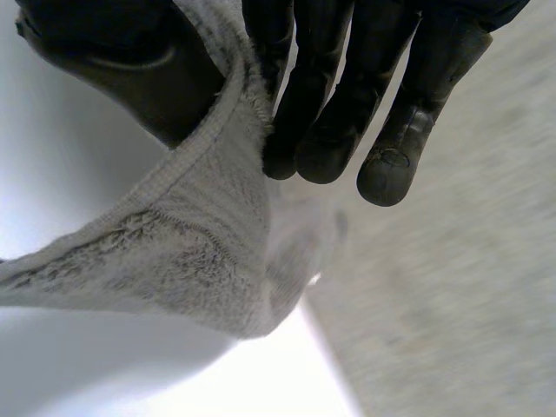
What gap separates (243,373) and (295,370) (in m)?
0.107

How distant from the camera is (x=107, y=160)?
37.9cm

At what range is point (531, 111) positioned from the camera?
0.442 meters

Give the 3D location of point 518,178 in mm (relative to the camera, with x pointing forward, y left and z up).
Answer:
(448, -321, 36)

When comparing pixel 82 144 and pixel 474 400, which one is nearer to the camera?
pixel 82 144

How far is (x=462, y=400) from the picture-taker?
1.565ft

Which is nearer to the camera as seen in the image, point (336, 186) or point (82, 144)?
point (82, 144)

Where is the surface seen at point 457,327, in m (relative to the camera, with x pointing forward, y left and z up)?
(0.480, -0.258, -0.173)

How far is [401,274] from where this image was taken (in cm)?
51.1

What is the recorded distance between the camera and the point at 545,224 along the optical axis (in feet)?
1.432

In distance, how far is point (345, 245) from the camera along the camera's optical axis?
0.546 m

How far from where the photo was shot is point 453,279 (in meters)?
0.481

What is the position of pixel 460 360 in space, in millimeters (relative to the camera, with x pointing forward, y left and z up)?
(478, -262, -218)

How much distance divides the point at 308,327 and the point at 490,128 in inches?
15.40

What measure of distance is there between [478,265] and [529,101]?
0.227m

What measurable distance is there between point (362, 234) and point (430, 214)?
103 millimetres

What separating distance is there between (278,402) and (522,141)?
17.74 inches

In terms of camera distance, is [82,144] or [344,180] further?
[344,180]

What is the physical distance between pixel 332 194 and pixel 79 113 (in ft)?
1.201

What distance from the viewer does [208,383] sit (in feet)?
1.093

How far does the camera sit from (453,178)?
48.0cm
